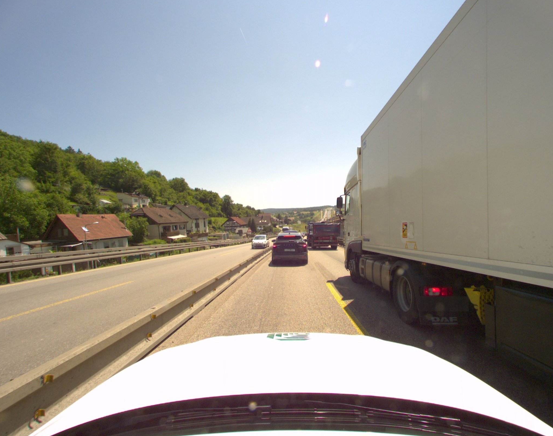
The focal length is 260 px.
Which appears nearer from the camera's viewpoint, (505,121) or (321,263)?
(505,121)

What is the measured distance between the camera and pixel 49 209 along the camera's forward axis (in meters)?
49.7

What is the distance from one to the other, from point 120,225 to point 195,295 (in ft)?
185

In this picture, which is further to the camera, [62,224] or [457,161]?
[62,224]

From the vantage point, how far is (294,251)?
1223cm

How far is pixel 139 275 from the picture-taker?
34.3ft

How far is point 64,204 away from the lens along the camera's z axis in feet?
176

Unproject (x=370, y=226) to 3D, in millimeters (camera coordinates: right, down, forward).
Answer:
(2157, 207, 5940)

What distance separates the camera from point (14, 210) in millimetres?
43666

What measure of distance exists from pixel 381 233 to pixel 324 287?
2.79 meters

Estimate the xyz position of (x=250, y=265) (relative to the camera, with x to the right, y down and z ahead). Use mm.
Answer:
(-1140, 2168, 12052)

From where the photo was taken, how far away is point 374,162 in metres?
5.66

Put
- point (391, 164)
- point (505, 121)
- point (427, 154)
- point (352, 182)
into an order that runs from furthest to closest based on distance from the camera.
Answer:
point (352, 182), point (391, 164), point (427, 154), point (505, 121)

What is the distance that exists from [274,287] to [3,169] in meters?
78.4

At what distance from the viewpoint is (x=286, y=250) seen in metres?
12.4

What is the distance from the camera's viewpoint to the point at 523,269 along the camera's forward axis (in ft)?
6.75

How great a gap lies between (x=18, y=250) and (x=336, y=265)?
44915 mm

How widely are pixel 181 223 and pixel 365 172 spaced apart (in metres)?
69.0

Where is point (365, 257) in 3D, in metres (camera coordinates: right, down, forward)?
(2.36, 1.03, 6.84)

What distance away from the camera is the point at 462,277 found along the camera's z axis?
11.6 ft

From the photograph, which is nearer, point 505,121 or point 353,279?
point 505,121

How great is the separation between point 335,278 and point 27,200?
56.7 meters

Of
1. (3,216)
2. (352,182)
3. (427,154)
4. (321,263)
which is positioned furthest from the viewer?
(3,216)
